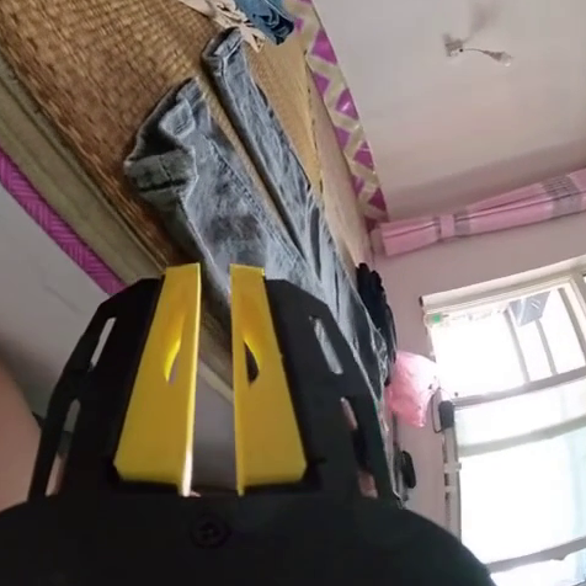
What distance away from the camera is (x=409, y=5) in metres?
2.259

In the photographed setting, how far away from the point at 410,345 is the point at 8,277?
10.927 feet

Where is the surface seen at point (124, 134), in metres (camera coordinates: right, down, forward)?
(-0.145, -0.140, 0.260)

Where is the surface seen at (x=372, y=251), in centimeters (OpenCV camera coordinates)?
(90.4, -45.0, 389.0)

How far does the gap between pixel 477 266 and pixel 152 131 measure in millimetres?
3785

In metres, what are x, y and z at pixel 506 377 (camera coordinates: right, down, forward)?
(2.019, 0.796, 2.944)

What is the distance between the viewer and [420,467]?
8.521ft

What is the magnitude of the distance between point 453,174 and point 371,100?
130.1cm

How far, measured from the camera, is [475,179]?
3.608 m

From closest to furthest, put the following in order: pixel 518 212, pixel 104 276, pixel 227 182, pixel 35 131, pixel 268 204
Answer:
pixel 35 131
pixel 104 276
pixel 227 182
pixel 268 204
pixel 518 212

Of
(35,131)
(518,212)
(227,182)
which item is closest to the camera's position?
(35,131)

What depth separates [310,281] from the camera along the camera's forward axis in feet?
2.359

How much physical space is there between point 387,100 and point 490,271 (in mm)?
1975

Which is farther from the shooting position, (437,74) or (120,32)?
(437,74)

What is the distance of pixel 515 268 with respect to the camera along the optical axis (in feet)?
10.651

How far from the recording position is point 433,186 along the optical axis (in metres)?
3.742

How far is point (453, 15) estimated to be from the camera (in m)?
2.281

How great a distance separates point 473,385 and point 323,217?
2.746 metres

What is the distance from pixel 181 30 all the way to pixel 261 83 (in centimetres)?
40.4

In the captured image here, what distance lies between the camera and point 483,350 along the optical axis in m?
3.183

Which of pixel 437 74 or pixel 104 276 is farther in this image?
pixel 437 74

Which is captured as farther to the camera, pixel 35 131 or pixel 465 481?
pixel 465 481

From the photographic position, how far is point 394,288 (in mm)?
3631
